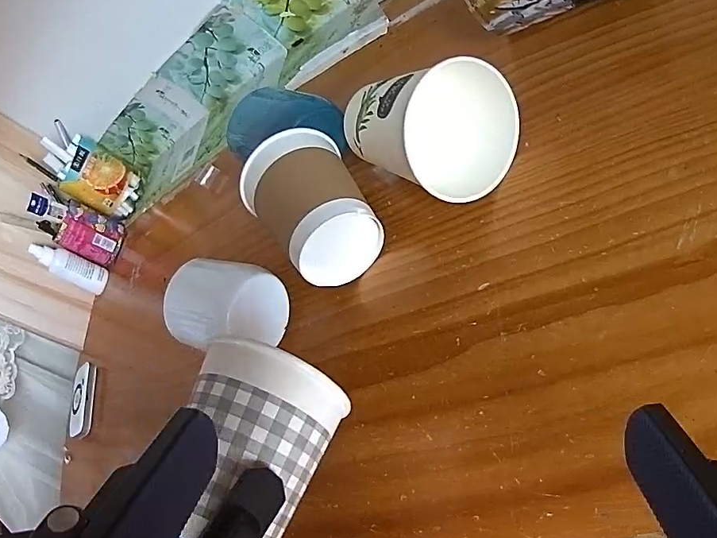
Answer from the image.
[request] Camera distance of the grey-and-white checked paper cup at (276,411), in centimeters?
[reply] ~17.3 centimeters
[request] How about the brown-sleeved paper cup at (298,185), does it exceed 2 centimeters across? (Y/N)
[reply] Y
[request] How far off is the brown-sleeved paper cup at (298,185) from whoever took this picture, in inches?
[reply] ~10.4 inches
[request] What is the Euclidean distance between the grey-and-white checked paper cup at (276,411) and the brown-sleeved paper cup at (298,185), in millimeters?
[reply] ~135 millimeters
